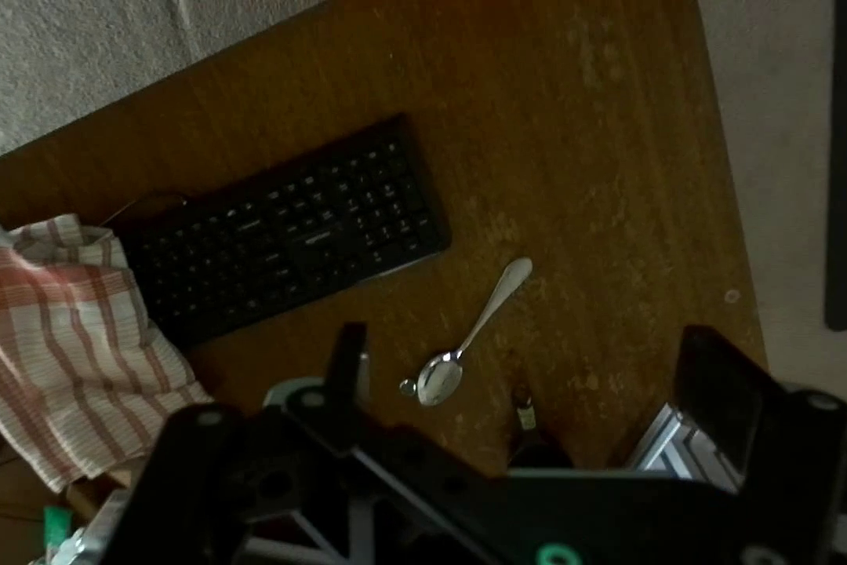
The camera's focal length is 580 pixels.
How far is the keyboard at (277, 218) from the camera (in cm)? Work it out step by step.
Actual size ≈ 13.7 cm
Edges: (259, 173), (311, 300)
Apparent size = √((311 − 259)² + (300 − 173)²) = 137 px
Depth = focal length × actual size / apparent size = 580 × 13.7 / 137 = 58.0 cm
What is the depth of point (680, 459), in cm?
60.1
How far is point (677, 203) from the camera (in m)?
0.56
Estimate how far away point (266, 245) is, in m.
0.56
